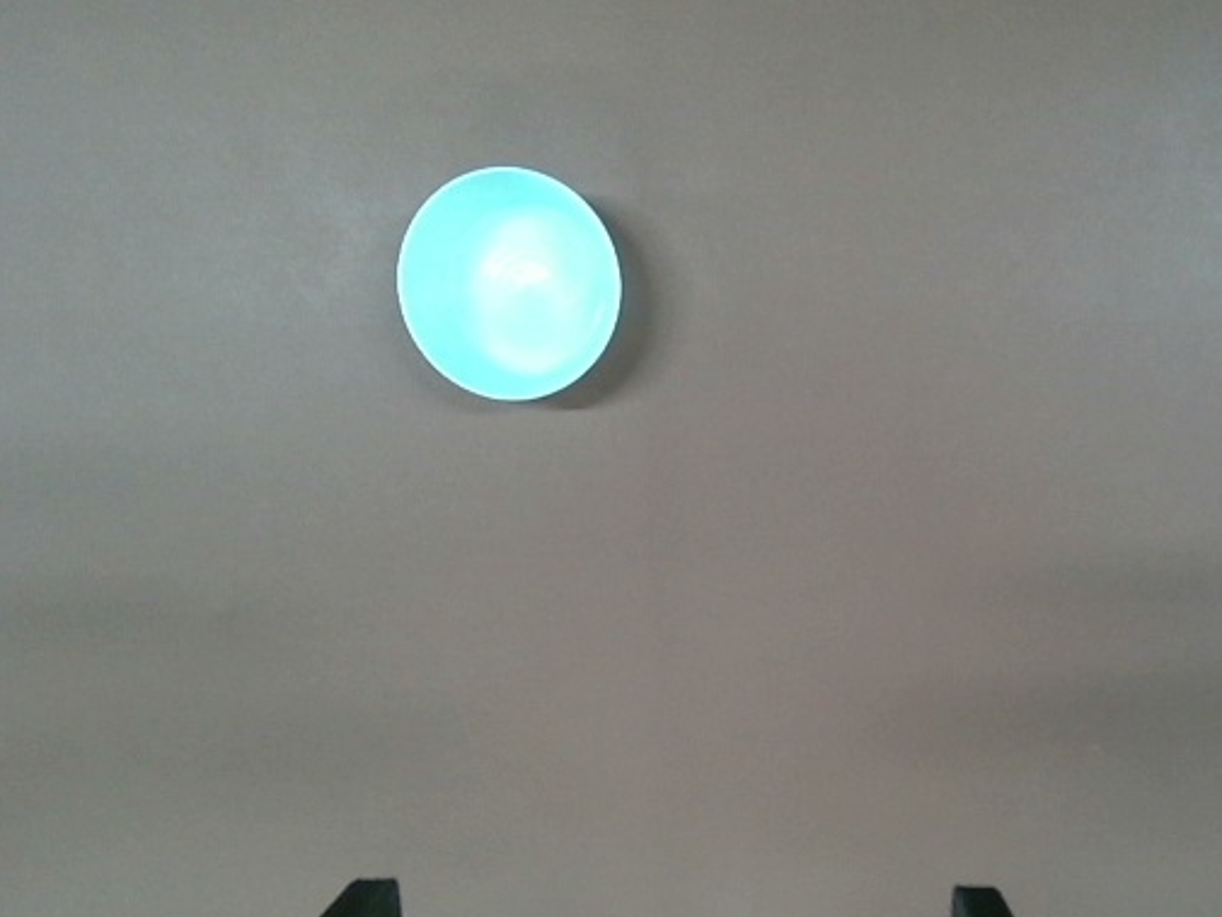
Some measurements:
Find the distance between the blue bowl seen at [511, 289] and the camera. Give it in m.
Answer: Around 0.536 meters.
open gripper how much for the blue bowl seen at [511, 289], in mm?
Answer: That'd be about 120 millimeters.
